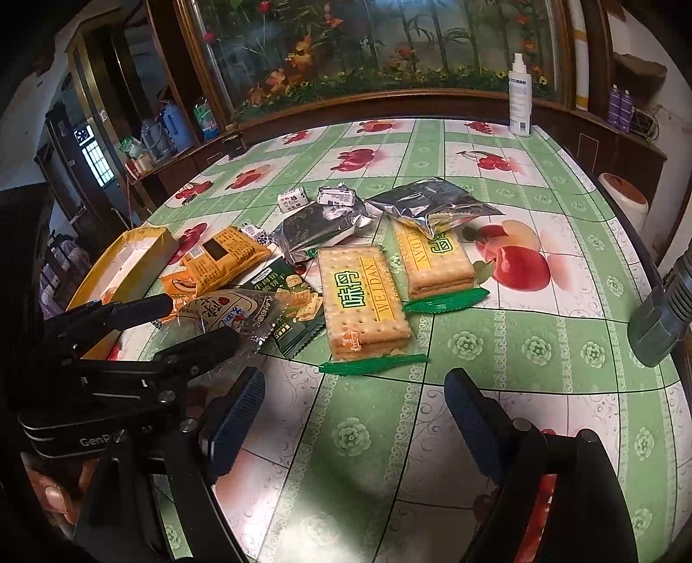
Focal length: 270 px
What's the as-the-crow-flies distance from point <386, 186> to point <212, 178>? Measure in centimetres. about 43.9 cm
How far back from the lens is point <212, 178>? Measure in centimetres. about 50.2 cm
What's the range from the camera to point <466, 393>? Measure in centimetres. about 8.8 cm
